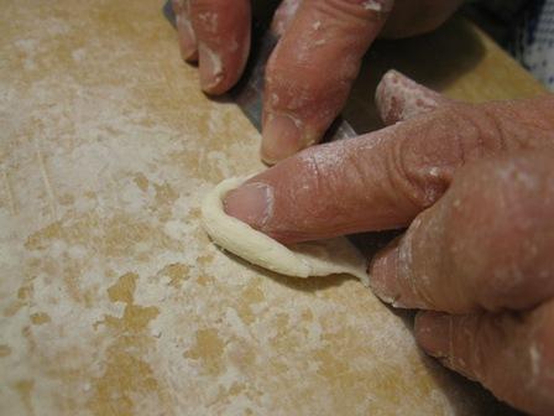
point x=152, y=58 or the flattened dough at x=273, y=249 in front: flattened dough at x=273, y=249
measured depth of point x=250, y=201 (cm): 22.9
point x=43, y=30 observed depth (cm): 26.9
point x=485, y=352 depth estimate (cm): 19.4
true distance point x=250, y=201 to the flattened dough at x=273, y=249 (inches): 0.6
